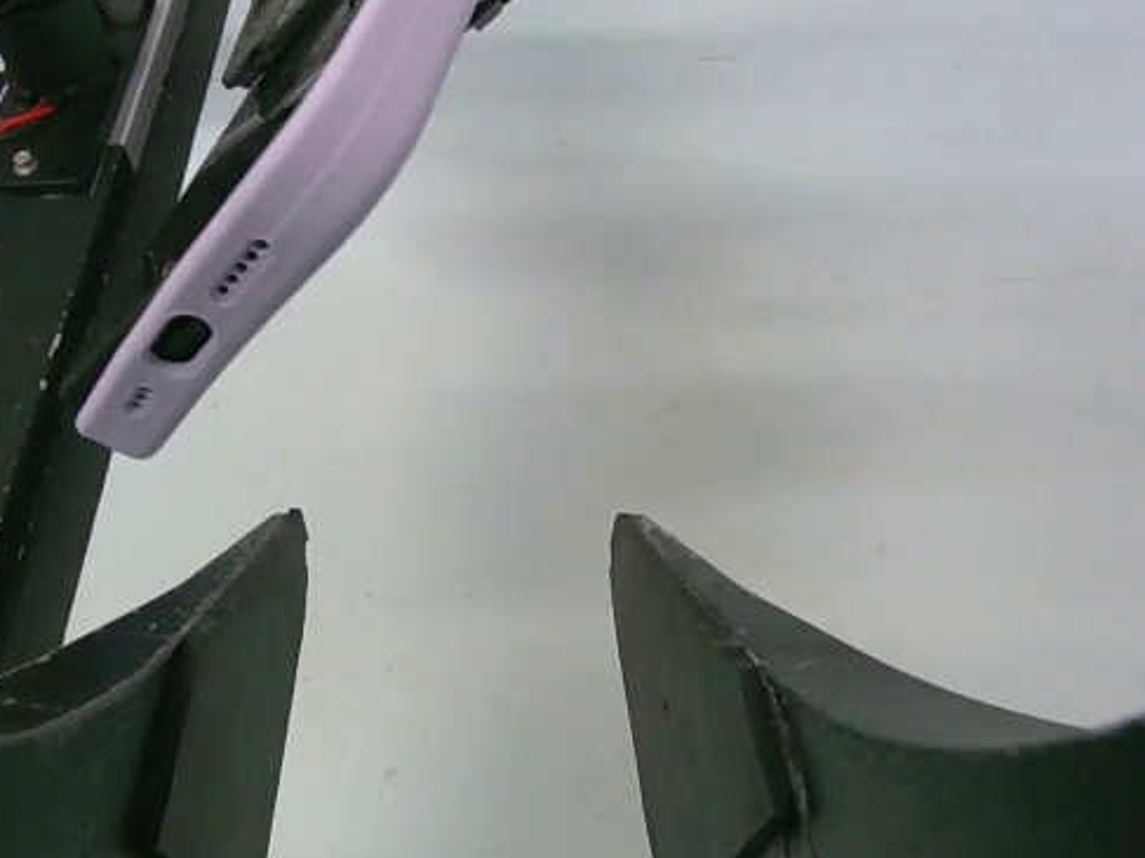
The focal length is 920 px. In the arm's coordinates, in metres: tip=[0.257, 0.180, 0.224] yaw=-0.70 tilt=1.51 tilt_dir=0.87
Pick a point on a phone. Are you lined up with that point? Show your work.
Phone: at (346, 139)
Going straight down, the gripper lands at: (463, 833)
Offset right in the image ~ -0.011 m
Offset up in the image ~ 0.008 m
Image right, in the arm's axes = (cos(yaw), sin(yaw)) = (cos(-0.70), sin(-0.70)) = (0.765, -0.644)
Image up, in the arm's axes = (-sin(yaw), cos(yaw)) = (0.644, 0.765)
Move = offset right * image right + offset up * image up = -0.011 * (0.765, -0.644) + 0.008 * (0.644, 0.765) = (-0.003, 0.013) m
New position = tip + move = (0.257, 0.180) + (-0.003, 0.013) = (0.254, 0.193) m
Distance to move = sqrt((-0.003)**2 + 0.013**2) = 0.013 m
Lined up (within 0.02 m)? 0.013 < 0.02, so yes
